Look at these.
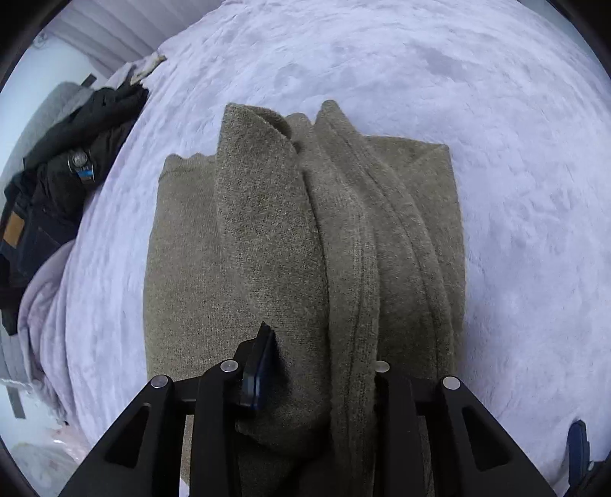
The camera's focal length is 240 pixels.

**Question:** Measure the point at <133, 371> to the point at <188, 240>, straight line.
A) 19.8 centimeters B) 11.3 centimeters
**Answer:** A

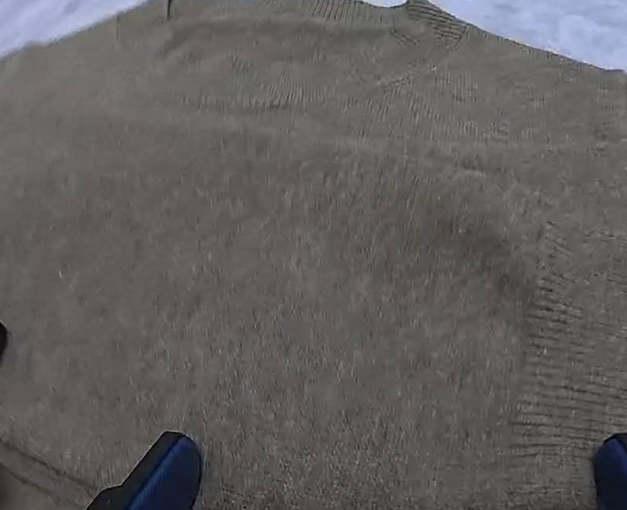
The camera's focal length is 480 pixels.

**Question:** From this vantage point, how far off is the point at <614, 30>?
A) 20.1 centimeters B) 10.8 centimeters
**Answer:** A

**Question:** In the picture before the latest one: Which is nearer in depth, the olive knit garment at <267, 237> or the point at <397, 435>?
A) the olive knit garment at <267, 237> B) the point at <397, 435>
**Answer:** B

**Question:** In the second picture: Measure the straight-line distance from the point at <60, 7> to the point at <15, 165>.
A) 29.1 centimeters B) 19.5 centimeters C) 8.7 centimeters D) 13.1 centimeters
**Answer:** B

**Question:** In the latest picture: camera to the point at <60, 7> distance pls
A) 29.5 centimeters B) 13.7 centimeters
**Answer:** A

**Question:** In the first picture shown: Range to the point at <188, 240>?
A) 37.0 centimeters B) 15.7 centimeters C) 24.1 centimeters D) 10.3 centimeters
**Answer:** B

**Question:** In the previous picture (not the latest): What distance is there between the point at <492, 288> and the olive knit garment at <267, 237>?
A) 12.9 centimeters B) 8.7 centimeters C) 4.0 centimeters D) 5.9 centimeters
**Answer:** A

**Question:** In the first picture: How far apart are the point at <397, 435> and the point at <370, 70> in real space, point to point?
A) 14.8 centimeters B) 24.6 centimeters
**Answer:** B

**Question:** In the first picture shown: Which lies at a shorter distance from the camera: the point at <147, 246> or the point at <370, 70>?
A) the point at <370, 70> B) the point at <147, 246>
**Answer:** A

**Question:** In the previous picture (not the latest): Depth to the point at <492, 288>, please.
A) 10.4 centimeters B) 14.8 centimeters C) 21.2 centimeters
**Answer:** A

